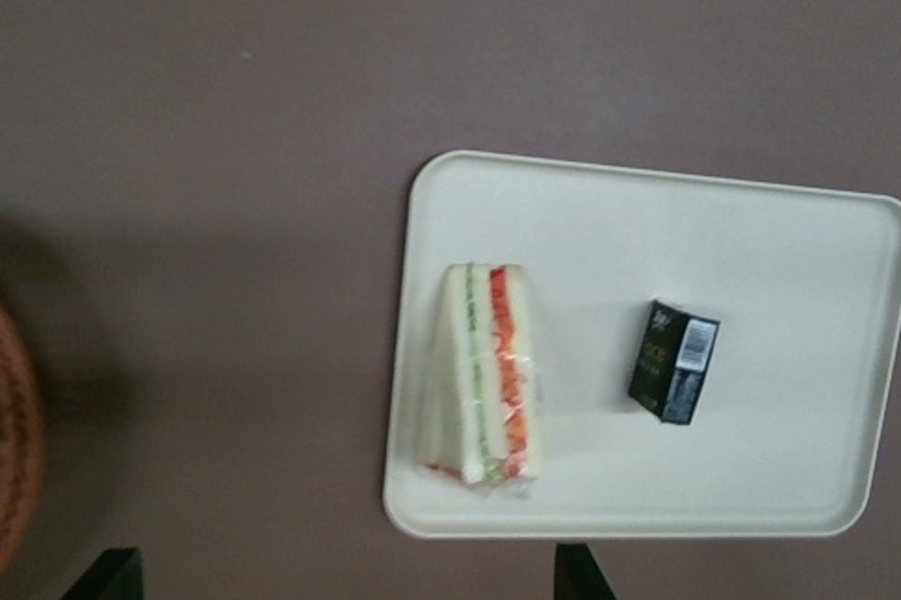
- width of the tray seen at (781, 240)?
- Best guess: 10.5 inches.
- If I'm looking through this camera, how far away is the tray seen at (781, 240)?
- The camera is 20.4 inches from the tray seen at (781, 240).
